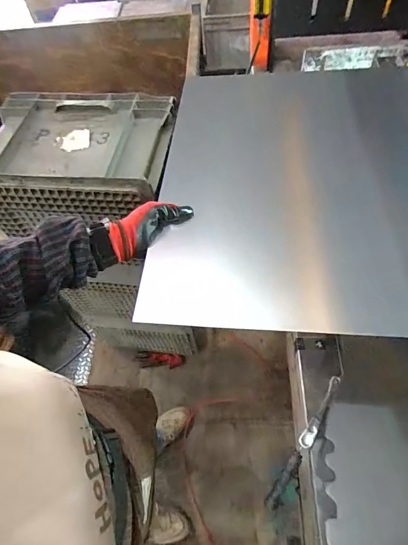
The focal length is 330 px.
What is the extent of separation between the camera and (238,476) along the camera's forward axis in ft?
3.97

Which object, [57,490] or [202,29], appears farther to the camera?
[202,29]

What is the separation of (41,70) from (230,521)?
2.20 metres

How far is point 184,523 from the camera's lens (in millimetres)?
1067

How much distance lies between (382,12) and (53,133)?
137.9 cm

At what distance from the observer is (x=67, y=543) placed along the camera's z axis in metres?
0.23

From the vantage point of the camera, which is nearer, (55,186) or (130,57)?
(55,186)

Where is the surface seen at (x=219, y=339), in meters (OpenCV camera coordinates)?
(0.064, 0.279, 1.381)

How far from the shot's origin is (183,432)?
1.17 metres

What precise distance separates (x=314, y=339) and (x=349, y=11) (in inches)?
53.22

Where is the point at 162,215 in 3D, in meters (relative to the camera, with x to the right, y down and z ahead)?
(-0.064, -0.088, 0.516)

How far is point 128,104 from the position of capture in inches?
27.35

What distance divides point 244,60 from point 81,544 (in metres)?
2.02

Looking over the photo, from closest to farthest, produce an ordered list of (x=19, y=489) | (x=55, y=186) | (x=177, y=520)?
(x=19, y=489)
(x=55, y=186)
(x=177, y=520)

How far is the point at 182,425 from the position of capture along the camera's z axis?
120.5 centimetres

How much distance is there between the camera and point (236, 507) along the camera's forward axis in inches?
45.75

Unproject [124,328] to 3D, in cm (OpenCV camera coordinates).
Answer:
(-28.9, 20.4, 120.6)

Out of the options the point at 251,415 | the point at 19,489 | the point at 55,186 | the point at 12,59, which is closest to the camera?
the point at 19,489

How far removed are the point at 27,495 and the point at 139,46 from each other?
2114mm

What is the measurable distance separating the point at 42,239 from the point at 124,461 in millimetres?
297

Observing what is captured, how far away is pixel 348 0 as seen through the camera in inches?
49.31

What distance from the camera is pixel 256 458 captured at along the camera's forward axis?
4.008 feet

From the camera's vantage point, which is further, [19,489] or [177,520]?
[177,520]
